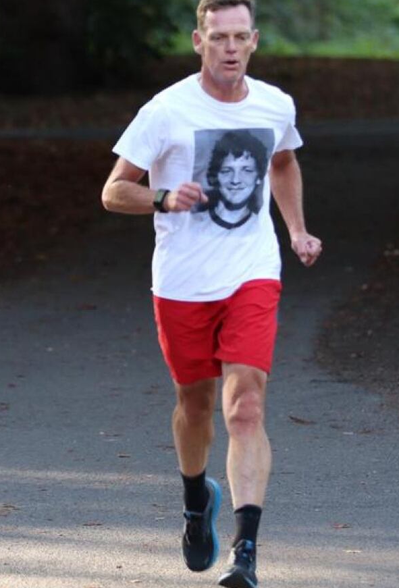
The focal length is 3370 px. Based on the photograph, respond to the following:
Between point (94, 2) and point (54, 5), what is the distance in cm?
153

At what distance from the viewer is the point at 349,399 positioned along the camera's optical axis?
18112 millimetres

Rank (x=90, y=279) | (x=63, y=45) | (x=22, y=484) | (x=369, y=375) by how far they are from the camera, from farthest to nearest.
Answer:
(x=63, y=45) → (x=90, y=279) → (x=369, y=375) → (x=22, y=484)

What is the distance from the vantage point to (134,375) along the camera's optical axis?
775 inches

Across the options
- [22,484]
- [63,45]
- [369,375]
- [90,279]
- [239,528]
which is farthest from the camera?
[63,45]

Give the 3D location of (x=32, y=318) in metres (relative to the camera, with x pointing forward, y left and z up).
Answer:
(23.22, 1.15, -0.17)

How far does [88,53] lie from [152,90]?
1028 millimetres

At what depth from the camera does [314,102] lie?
46.0m

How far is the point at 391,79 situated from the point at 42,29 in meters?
8.12

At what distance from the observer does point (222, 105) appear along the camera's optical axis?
1125cm

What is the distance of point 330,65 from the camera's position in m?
55.8

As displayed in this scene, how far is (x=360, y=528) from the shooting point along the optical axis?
42.1ft

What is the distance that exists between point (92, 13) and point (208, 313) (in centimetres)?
3533

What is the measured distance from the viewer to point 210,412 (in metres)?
11.8

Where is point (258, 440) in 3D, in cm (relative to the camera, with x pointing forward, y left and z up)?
(1132, -20, -49)

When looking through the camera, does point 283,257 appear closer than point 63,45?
Yes

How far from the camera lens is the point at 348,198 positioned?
32774mm

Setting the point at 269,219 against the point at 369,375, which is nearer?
the point at 269,219

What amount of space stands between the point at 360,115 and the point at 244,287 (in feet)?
109

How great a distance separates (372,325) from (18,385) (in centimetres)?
384

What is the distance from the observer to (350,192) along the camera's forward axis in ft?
110

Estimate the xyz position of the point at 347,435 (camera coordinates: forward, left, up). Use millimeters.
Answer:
(16441, -721, -688)

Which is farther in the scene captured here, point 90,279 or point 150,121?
point 90,279
